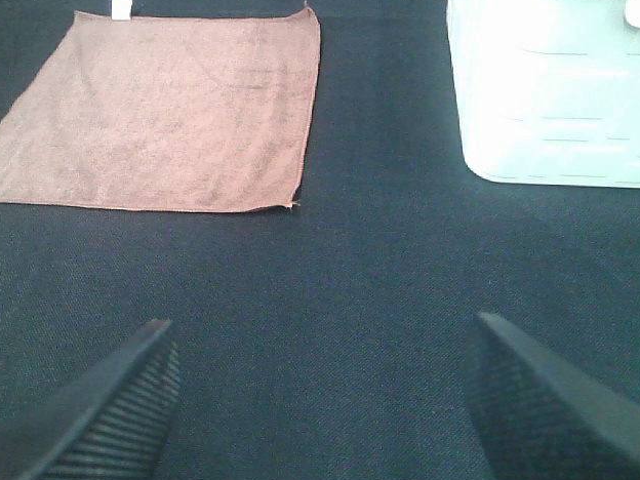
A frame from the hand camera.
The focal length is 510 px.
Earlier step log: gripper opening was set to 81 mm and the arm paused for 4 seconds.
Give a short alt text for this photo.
Pinkish cloth and pale container on dark fabric
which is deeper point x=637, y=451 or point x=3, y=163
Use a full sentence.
Of point x=637, y=451 and point x=3, y=163, the more remote from the camera is point x=3, y=163.
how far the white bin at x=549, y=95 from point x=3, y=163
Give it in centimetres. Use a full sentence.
Measured point to point, the white bin at x=549, y=95 and point x=3, y=163 are 50.6 cm apart.
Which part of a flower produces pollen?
The anther
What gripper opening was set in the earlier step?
The gripper opening was set to 81 mm.
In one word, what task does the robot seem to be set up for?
Folding
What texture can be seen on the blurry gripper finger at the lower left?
It has a row of parallel ridges.
